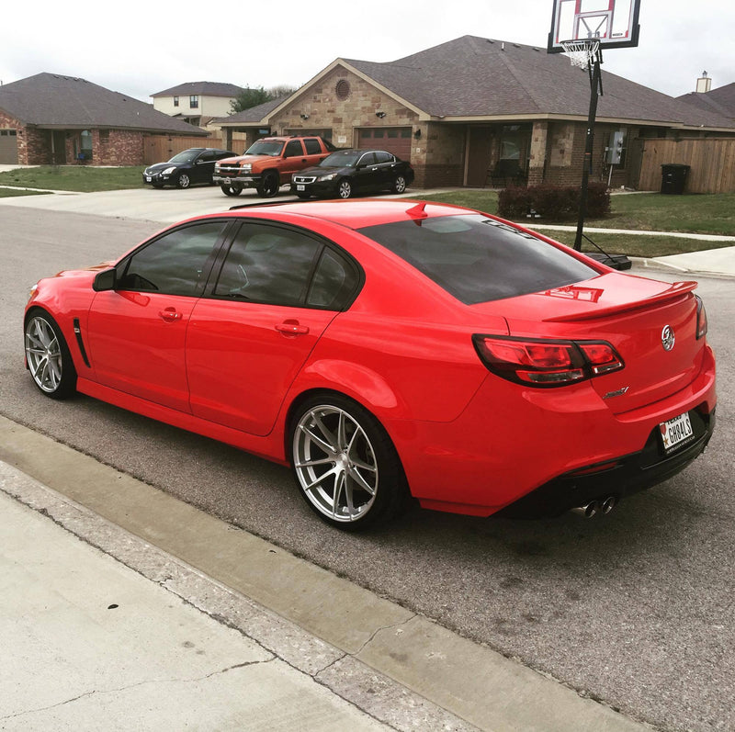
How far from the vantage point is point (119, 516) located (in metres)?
4.27

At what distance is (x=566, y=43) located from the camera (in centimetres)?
1552

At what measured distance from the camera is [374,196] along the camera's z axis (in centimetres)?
3027

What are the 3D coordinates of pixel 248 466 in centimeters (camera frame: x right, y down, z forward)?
(-72, 60, 507)

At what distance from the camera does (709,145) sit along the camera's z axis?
31.1 m

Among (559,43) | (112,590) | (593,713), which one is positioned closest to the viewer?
(593,713)

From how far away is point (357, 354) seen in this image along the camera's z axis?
3.88 meters

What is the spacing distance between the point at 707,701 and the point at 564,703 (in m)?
0.49

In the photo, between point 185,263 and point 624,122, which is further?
point 624,122

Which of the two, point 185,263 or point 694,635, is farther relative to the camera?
point 185,263

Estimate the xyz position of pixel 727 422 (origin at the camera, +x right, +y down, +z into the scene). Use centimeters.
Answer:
(243, 38, 568)

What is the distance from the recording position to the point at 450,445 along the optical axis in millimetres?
3615

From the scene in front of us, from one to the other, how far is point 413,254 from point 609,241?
554 inches

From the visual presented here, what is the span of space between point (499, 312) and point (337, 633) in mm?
1503

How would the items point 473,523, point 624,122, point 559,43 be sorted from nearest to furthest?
1. point 473,523
2. point 559,43
3. point 624,122

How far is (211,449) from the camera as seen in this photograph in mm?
5324

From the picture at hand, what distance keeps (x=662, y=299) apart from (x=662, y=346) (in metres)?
0.23

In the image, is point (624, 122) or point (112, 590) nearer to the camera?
point (112, 590)

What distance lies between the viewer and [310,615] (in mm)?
3375

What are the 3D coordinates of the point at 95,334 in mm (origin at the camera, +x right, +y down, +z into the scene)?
(-1774, -203, 5484)

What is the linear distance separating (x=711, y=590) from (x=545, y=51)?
137 feet

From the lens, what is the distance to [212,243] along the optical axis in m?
4.86

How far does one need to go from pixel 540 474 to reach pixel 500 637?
673 millimetres
